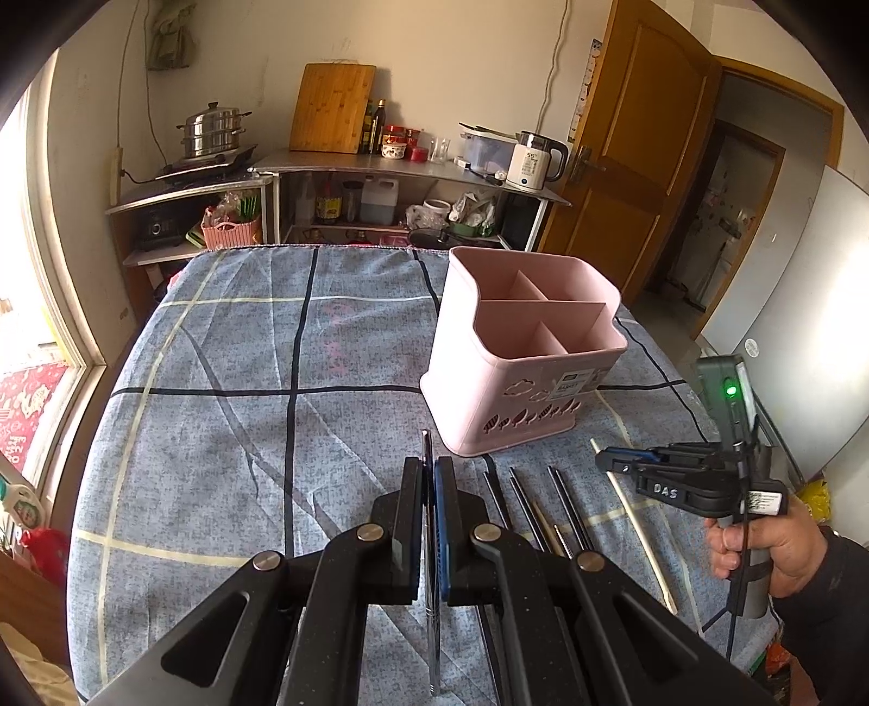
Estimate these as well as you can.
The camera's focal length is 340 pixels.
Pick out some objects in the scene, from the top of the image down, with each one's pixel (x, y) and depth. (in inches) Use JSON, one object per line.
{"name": "dark glass bottle", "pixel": [378, 119], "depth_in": 43.3}
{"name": "clear plastic storage box", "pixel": [487, 152], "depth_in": 45.4}
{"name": "white electric kettle", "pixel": [530, 159], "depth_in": 39.2}
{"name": "white plastic jug", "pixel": [379, 196], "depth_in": 51.1}
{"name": "pink basket", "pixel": [224, 235], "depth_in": 37.7}
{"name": "pink plastic utensil holder", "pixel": [521, 340], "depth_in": 10.2}

